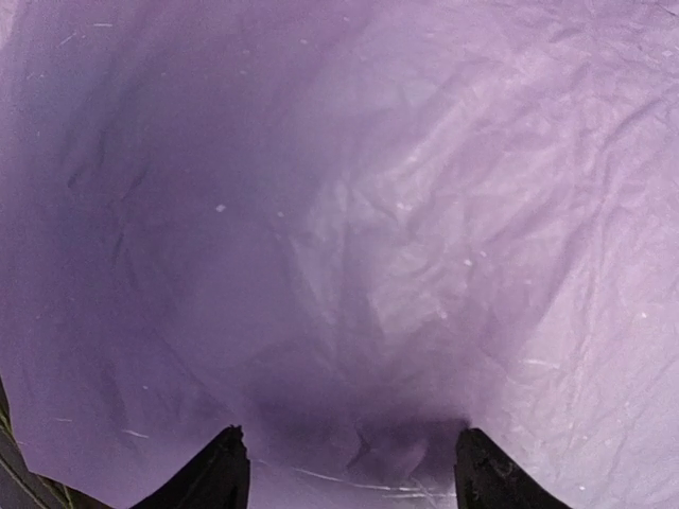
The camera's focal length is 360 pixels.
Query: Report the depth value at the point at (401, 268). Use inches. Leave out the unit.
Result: 3.4
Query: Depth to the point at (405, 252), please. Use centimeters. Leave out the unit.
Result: 8.5
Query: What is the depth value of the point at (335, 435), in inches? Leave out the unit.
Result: 3.8
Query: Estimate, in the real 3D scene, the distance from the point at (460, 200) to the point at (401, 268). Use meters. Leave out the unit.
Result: 0.022
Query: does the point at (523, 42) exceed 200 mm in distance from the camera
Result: Nope.
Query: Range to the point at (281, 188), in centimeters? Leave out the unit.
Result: 8.9
